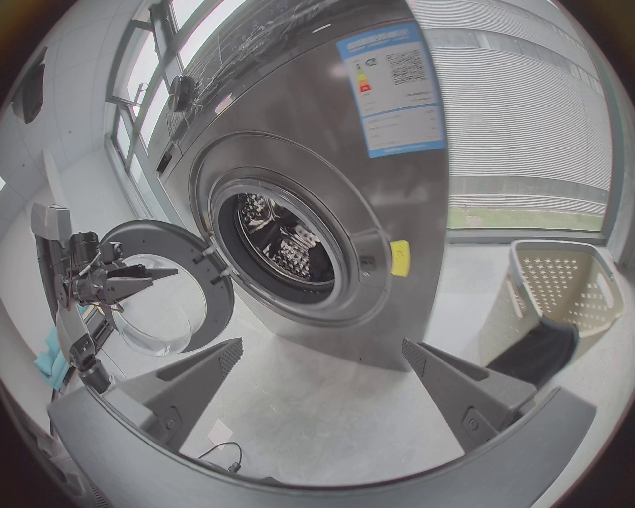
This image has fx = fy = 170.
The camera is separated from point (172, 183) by 32 centimeters.
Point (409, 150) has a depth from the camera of 12 centimeters.
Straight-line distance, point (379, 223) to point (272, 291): 35 centimeters.
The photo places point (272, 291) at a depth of 45 centimeters.
